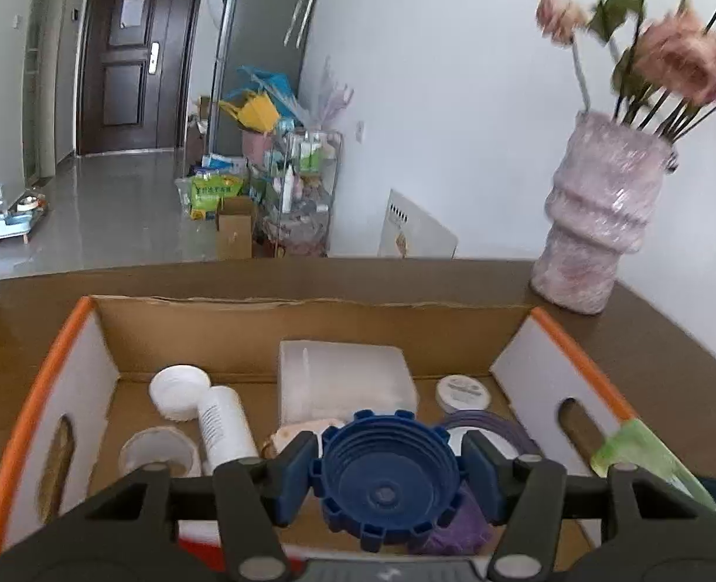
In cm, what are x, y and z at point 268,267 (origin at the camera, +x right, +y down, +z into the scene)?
(-9.6, -2.6, 46.0)

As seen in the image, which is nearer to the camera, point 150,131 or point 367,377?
point 367,377

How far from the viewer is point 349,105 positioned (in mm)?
1821

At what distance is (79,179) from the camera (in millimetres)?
3115

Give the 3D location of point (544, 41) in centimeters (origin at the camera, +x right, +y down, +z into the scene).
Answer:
(39.8, -56.9, 79.9)

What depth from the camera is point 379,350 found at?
0.29 metres

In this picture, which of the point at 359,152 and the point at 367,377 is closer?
the point at 367,377

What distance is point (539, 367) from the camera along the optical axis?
29.8cm

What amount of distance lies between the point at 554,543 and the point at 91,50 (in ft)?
15.67

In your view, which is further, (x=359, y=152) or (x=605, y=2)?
(x=359, y=152)

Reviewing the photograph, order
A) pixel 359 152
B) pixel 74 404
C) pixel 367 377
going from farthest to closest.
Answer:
pixel 359 152 → pixel 367 377 → pixel 74 404

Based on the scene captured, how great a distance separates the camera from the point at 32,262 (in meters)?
1.90

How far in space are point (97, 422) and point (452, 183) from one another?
42.86 inches

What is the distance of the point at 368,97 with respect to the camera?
164.5cm

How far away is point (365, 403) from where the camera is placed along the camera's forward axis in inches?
9.91

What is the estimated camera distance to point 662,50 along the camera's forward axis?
0.23 m

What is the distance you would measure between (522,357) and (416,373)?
8.3 centimetres

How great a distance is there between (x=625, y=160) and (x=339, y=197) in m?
1.60

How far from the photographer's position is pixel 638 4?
260mm

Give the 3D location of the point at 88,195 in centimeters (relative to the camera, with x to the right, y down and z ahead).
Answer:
(-204.4, -76.3, 280.6)

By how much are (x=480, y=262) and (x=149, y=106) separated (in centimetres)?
429.9

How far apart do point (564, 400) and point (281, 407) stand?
0.19 metres

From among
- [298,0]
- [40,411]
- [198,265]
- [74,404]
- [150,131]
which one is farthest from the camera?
[150,131]
